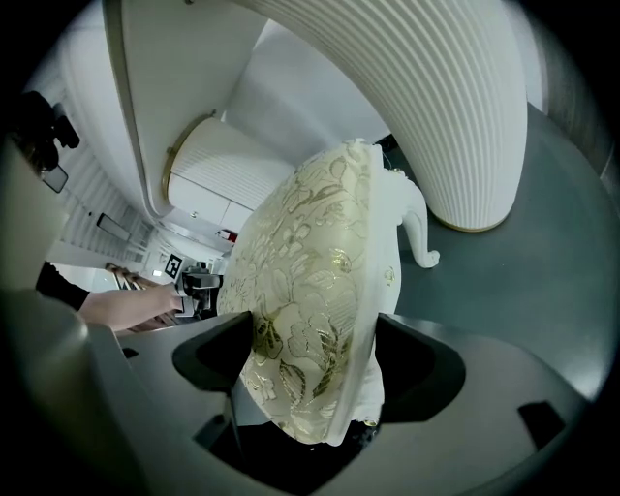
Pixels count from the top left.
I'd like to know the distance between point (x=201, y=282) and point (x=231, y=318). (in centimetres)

About 27.1 cm apart.

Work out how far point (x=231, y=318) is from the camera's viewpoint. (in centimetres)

I'd estimate 6.5 cm.

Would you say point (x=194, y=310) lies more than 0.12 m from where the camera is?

Yes

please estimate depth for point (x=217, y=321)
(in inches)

Estimated at 2.3 in.

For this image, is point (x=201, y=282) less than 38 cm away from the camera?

Yes

